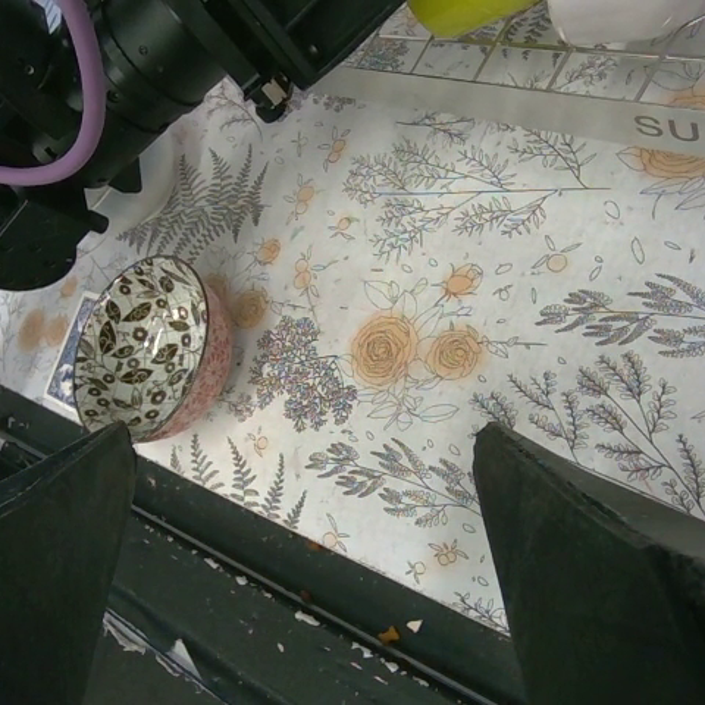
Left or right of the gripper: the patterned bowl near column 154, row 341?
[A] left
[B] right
[A]
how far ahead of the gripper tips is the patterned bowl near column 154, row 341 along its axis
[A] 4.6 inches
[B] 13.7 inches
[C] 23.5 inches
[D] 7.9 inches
[D]
